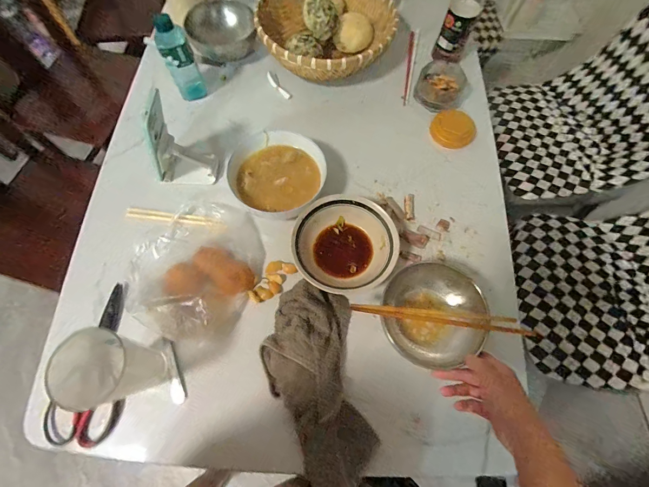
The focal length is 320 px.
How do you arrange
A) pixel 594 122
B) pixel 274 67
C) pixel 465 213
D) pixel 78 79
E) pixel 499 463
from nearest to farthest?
pixel 499 463
pixel 465 213
pixel 274 67
pixel 594 122
pixel 78 79

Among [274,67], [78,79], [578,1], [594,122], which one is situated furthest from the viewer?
[78,79]

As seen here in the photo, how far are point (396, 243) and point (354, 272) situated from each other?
86 mm

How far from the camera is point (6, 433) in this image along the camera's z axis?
3.922 ft

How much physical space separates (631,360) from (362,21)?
40.46 inches

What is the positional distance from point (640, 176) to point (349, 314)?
0.954 m

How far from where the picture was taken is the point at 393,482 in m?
0.495

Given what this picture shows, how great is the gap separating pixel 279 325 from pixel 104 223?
379 mm

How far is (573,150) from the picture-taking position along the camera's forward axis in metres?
1.001

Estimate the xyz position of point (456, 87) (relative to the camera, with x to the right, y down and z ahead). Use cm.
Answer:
(28.6, -33.8, 68.7)

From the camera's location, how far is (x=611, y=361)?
778mm

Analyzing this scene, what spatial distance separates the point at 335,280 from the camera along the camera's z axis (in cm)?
51.4

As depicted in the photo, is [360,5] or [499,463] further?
[360,5]

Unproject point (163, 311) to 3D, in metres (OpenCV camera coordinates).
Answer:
(-0.243, 0.103, 0.478)

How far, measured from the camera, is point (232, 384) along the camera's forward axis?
507mm

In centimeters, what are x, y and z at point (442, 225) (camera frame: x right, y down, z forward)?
(22.1, -3.4, 59.1)

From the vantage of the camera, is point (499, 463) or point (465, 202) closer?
point (499, 463)

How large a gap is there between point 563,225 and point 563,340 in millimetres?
330

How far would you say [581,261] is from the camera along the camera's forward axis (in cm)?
86.2

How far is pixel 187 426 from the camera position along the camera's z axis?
0.474 m

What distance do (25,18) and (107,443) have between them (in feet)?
6.336

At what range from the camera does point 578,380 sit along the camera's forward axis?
0.751m

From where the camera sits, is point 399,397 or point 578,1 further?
point 578,1
